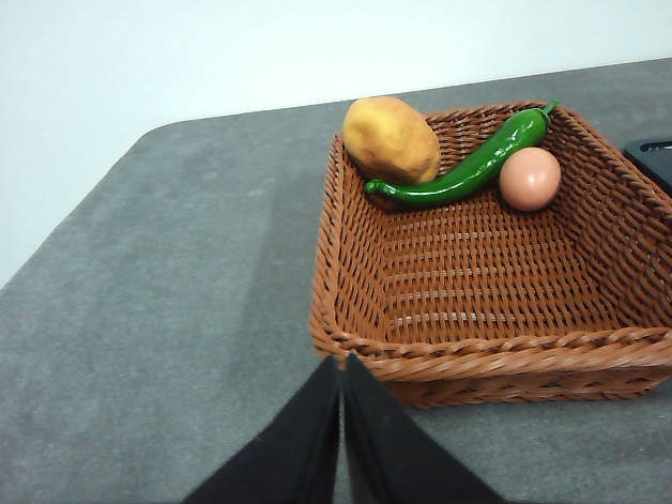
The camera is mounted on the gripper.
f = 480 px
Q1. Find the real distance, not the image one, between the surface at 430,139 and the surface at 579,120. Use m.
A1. 0.114 m

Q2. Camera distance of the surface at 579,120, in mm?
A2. 372 mm

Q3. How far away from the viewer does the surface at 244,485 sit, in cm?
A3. 7.1 cm

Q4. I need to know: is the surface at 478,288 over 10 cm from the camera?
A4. yep

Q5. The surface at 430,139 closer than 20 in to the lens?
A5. yep

